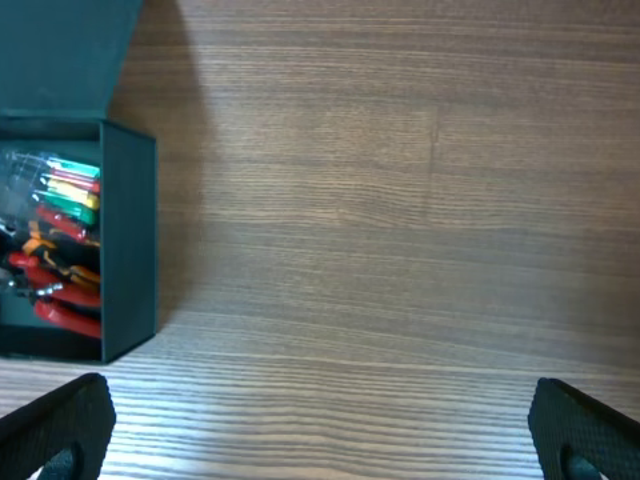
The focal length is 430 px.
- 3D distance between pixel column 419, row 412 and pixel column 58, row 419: 13.8 inches.
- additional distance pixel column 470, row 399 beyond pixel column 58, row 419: 11.7 inches.
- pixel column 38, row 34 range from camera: 13.3 inches.
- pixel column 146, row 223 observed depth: 14.6 inches.
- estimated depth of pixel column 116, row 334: 13.0 inches.
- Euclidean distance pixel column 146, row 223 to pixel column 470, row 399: 12.5 inches.
